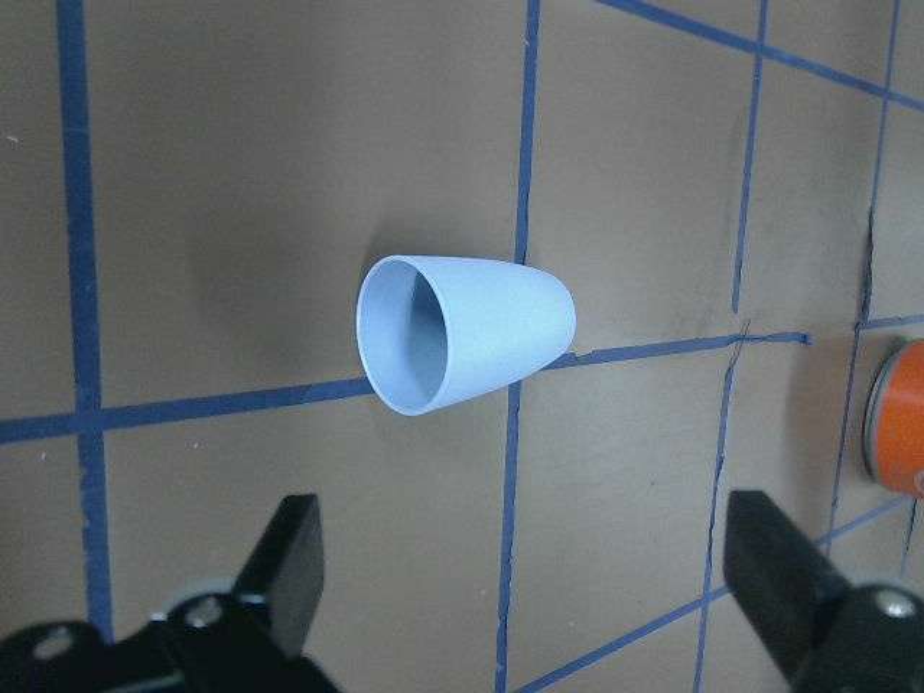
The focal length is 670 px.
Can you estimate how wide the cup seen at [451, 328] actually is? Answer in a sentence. The physical width of the cup seen at [451, 328] comes out to 63 mm.
